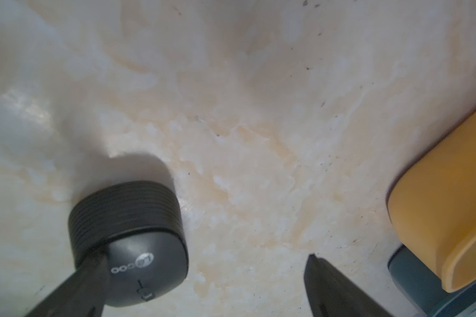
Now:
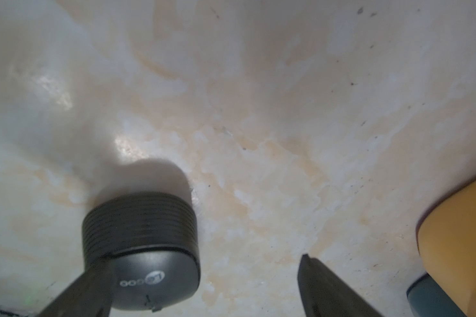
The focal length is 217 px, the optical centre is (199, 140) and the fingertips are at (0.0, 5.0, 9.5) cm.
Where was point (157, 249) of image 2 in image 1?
[144, 231]
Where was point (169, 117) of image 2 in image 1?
[144, 109]
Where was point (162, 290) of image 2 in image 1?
[152, 273]
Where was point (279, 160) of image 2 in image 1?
[252, 144]
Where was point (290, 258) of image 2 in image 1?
[274, 240]
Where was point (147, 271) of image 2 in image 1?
[137, 254]
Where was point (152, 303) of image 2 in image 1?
[144, 289]
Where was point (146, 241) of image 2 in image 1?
[133, 225]
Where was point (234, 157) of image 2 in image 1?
[210, 144]
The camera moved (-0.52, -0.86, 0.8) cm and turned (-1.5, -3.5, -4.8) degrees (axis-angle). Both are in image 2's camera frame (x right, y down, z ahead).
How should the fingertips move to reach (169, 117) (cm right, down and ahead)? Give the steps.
In image 1: (144, 109)
Lens distortion: small
With the camera's turn undone = (144, 109) rotated by (1.5, 3.5, 4.8) degrees = (161, 100)
Shift in y = 100 - 117 = -17 px
Pixels from centre = 100 - 140 = -40 px
Depth = (focal length * move down - pixels from centre * move ahead) / shift = (217 * (-0.86) - (-40) * 0.8) / (-17) = (-186.62 - (-32)) / (-17) = -154.62 / (-17) = 9.1 cm
Right of the camera = (x - centre x) * depth / focal length = (169 - 199) * 9.1 / 217 = -1.3 cm
Down from the camera = (y - centre y) * depth / focal length = (117 - 140) * 9.1 / 217 = -1.0 cm
From the fingertips = (right, down, depth) - fingertips = (-1.3, -1.0, 9.1) - (0.0, 5.0, 9.5) = (-1.3, -6.0, -0.4) cm
Between the fingers? no
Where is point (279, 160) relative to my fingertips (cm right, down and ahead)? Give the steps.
In image 1: (252, 144)
Lens distortion: small
With the camera's turn undone = (252, 144) rotated by (1.5, 3.5, 4.8) degrees = (266, 143)
Shift in y = 143 - 160 = -17 px
Pixels from centre = 143 - 140 = 3 px
Depth = (focal length * move down - pixels from centre * move ahead) / shift = (217 * (-0.86) - 3 * 0.8) / (-17) = (-186.62 - 2.4) / (-17) = -189.02 / (-17) = 11.1 cm
Right of the camera = (x - centre x) * depth / focal length = (279 - 199) * 11.1 / 217 = 4.1 cm
Down from the camera = (y - centre y) * depth / focal length = (160 - 140) * 11.1 / 217 = 1.0 cm
From the fingertips = (right, down, depth) - fingertips = (4.1, 1.0, 11.1) - (0.0, 5.0, 9.5) = (4.1, -4.0, 1.6) cm
Between the fingers? no
